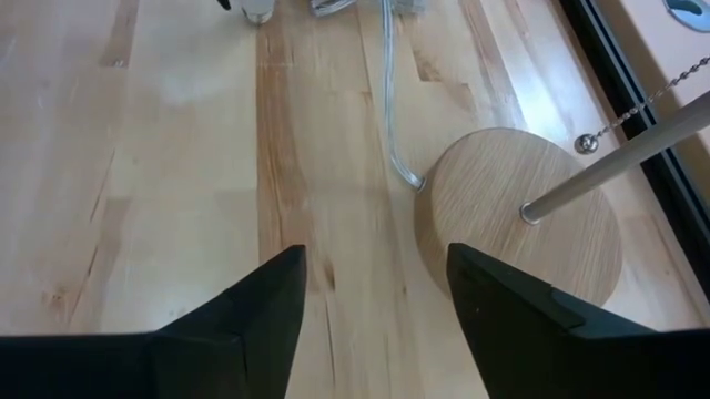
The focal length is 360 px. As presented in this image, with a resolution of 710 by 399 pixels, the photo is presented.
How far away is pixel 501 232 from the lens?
229 millimetres

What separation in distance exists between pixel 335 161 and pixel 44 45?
225mm

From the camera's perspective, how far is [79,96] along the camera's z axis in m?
0.247

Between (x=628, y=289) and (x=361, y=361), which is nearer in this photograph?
(x=361, y=361)

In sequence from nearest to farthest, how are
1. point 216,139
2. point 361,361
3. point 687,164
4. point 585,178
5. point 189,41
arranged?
point 585,178 → point 361,361 → point 216,139 → point 189,41 → point 687,164

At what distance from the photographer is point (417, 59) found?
0.323 m

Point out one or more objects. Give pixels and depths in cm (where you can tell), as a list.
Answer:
- thin pull chain (642, 105)
- disc (516, 222): 23.4 cm

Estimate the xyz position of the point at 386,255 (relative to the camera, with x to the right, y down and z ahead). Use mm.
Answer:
(22, 39, 242)

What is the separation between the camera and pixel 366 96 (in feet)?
0.965

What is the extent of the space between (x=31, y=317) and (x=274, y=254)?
0.130m

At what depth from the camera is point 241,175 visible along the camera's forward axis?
246 millimetres

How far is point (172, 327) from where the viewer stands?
0.060 metres

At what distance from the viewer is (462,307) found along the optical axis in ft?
0.317

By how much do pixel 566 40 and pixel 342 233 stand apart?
12.87 inches

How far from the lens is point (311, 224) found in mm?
241

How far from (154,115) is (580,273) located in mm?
302

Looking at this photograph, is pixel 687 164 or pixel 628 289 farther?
pixel 687 164

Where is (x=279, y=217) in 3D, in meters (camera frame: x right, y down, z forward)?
(-0.048, 0.014, 0.238)
